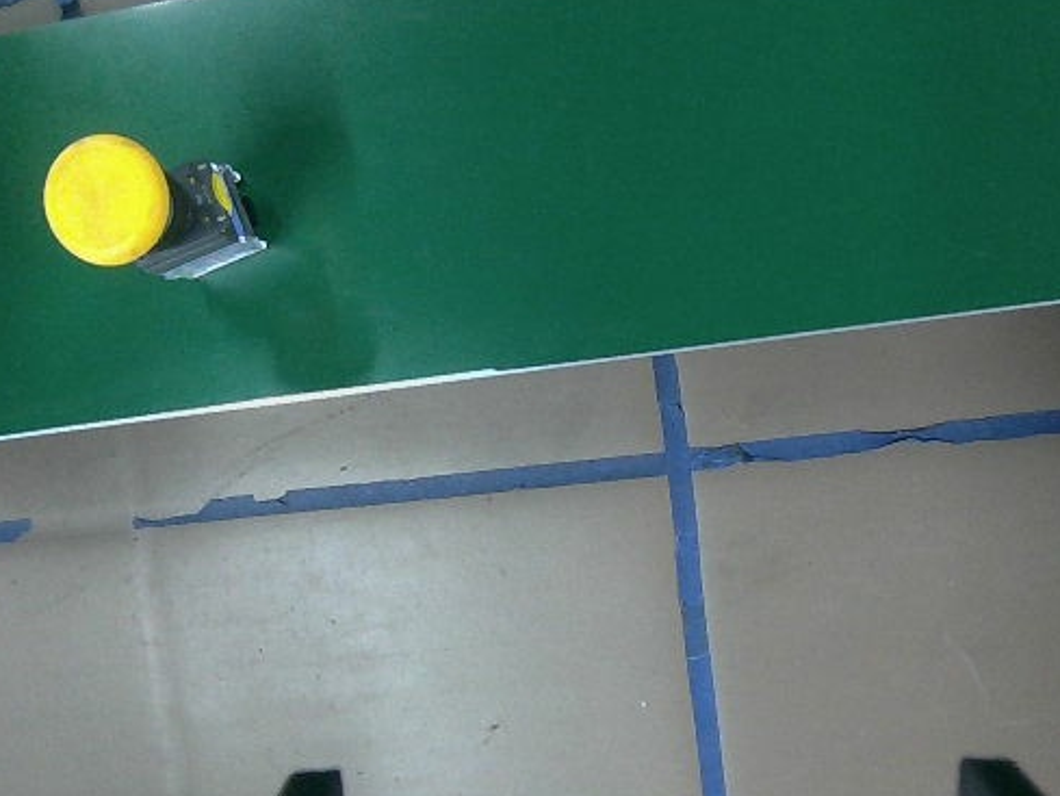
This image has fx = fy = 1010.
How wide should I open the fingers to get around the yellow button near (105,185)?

It measures about 3.7 centimetres.

